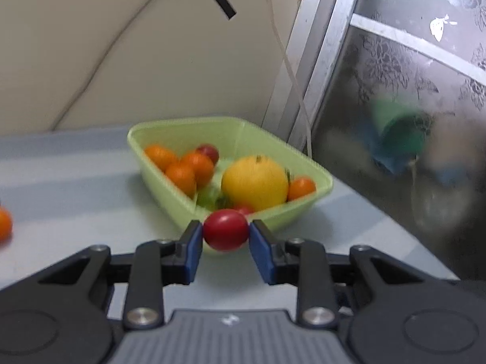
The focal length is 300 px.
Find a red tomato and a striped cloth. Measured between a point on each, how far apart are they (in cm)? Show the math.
Red tomato: pixel (226, 228), depth ≈ 14.2 cm
Striped cloth: pixel (73, 190), depth ≈ 26.8 cm
Offset in the image plane ≈ 15.5 cm
Depth offset = 26.8 - 14.2 = 12.6 cm
Total distance = sqrt(offset in the image plane^2 + depth offset^2) = sqrt(15.5^2 + 12.6^2) = 20.0 cm
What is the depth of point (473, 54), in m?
0.33
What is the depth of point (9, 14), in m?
0.26
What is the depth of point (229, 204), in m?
0.28
